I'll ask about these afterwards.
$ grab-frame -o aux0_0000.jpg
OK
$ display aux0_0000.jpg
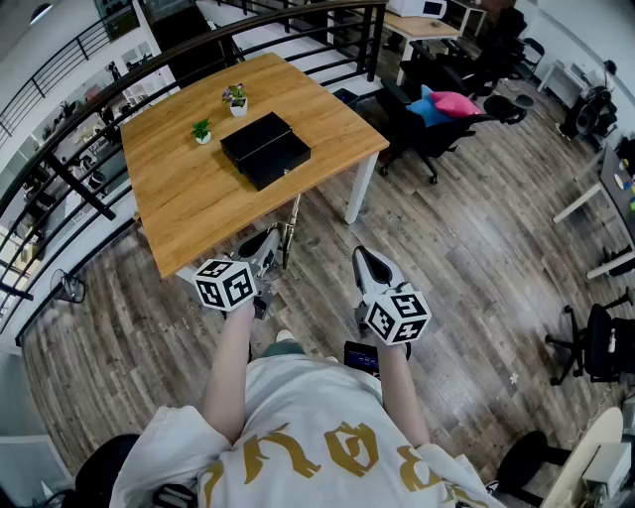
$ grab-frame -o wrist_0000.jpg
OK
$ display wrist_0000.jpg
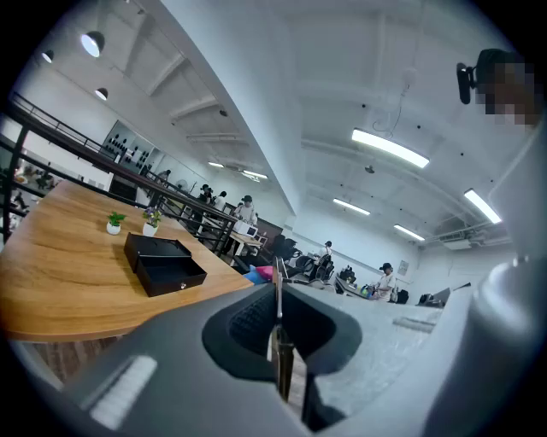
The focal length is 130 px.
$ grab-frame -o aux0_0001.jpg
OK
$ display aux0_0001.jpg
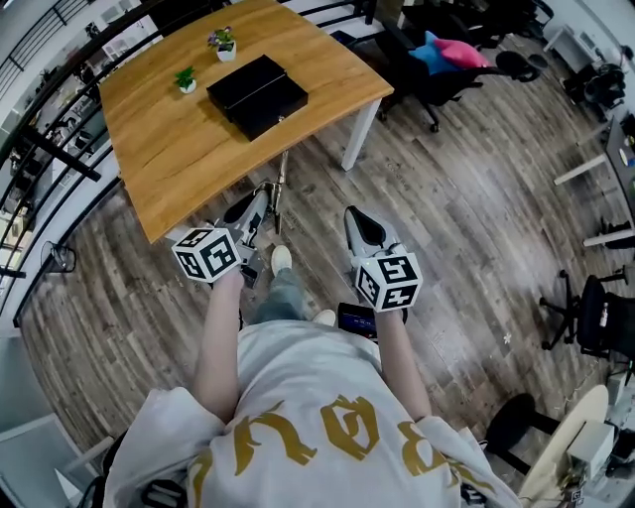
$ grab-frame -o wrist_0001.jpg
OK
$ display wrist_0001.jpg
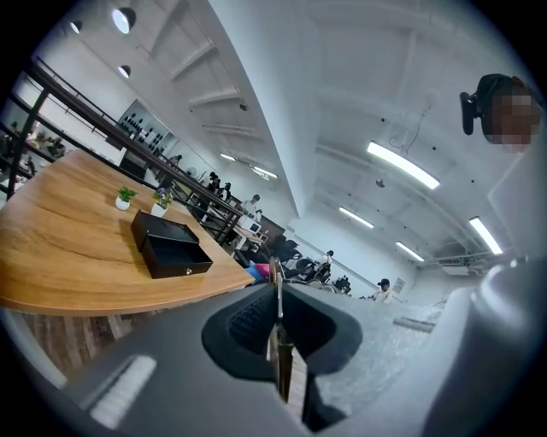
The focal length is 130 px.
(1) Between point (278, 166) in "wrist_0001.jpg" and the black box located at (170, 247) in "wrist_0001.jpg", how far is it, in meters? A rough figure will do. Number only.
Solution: 2.3
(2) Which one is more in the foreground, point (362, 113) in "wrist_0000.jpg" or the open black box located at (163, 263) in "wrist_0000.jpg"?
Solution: open black box located at (163, 263) in "wrist_0000.jpg"
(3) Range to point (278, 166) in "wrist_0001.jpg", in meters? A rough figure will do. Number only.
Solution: 2.4
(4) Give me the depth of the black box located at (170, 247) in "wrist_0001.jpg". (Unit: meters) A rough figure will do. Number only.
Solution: 0.4
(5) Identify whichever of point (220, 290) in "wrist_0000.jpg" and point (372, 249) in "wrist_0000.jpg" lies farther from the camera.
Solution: point (372, 249) in "wrist_0000.jpg"
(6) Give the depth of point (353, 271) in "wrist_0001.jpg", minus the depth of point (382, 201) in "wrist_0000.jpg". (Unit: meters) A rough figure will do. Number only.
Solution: 0.7
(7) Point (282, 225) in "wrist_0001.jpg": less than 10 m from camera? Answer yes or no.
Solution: Yes
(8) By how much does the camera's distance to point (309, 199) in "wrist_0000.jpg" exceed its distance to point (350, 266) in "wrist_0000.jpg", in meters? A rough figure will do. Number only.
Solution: 1.0
